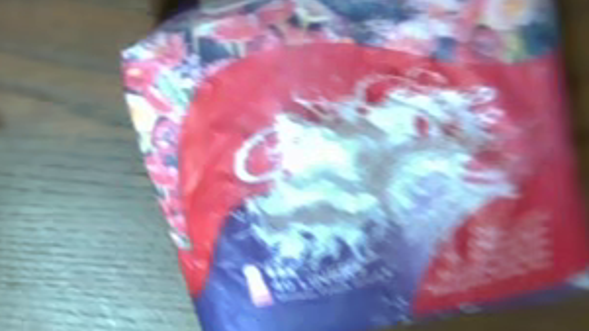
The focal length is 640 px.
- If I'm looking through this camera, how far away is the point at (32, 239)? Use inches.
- About 10.2 inches.
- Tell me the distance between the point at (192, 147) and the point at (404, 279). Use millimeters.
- Around 81 millimeters, point to point.
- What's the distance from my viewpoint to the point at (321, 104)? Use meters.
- Around 0.201 meters.
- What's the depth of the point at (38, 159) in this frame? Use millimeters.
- Estimated at 250 millimeters.
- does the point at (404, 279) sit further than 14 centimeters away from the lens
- Yes.
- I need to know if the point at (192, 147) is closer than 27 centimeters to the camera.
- Yes.
